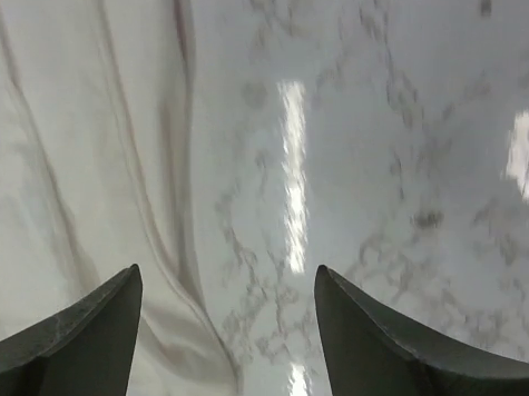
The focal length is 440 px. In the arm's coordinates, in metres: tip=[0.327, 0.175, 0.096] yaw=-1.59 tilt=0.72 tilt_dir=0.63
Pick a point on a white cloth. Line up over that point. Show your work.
White cloth: at (38, 62)
Spot straight below the gripper: (303, 218)
Offset right in the picture ≈ -0.170 m
Offset up in the picture ≈ 0.078 m
Picture right, in the arm's axes = (cos(yaw), sin(yaw)) = (cos(-1.59), sin(-1.59)) = (-0.019, -1.000)
Picture up, in the arm's axes = (-sin(yaw), cos(yaw)) = (1.000, -0.019)
Move = offset right × picture right + offset up × picture up = -0.170 × (-0.019, -1.000) + 0.078 × (1.000, -0.019) = (0.081, 0.169) m
Target = tip + move = (0.327, 0.175) + (0.081, 0.169) = (0.408, 0.344) m
Distance to move = √(0.081² + 0.169²) = 0.187 m
Lined up before moving (within 0.02 m)? 0.187 ≥ 0.02, so no
